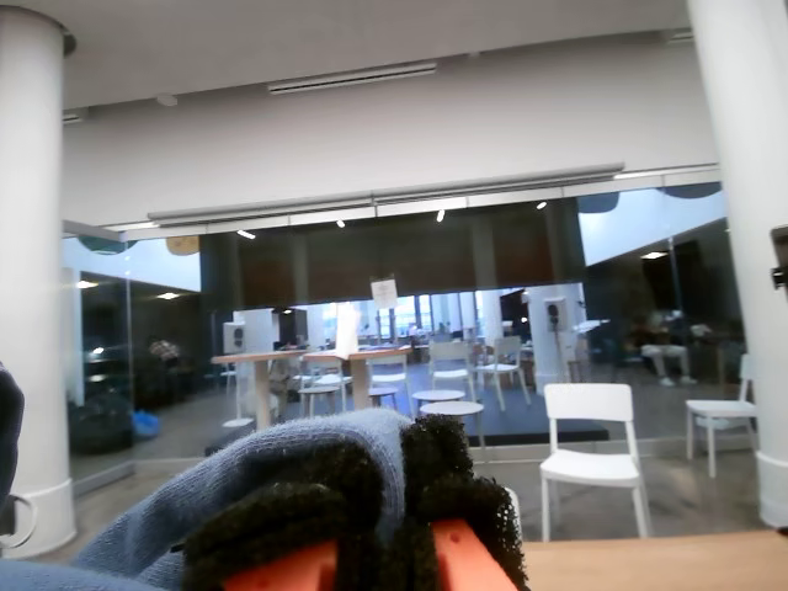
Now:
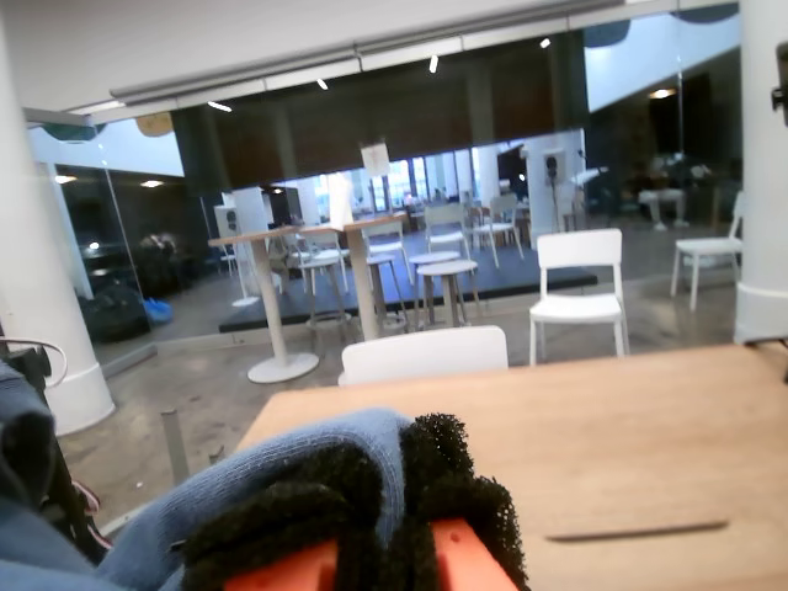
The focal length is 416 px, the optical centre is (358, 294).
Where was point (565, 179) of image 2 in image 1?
[568, 326]
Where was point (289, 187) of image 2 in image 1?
[299, 309]
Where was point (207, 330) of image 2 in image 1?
[192, 451]
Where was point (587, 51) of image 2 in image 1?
[581, 215]
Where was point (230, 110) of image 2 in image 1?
[254, 237]
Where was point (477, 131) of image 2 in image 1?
[480, 276]
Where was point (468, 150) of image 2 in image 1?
[472, 292]
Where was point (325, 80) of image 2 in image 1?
[344, 221]
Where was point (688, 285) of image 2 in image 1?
[705, 449]
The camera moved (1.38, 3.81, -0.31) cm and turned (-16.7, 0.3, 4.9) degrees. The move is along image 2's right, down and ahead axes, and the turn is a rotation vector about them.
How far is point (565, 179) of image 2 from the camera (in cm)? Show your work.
Same point in image 1: (568, 326)
Lens distortion: small
With the camera's turn undone = (568, 326) rotated by (16.7, -0.3, -4.9) degrees = (568, 185)
Shift in y = 185 - 179 = 6 px, too small to triangulate
Depth ≈ 295.4 cm
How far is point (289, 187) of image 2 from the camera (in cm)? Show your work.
Same point in image 1: (299, 309)
Lens distortion: small
With the camera's turn undone = (299, 309) rotated by (16.7, -0.3, -4.9) degrees = (291, 191)
Shift in y = 191 - 187 = 4 px, too small to triangulate
Depth ≈ 314.2 cm
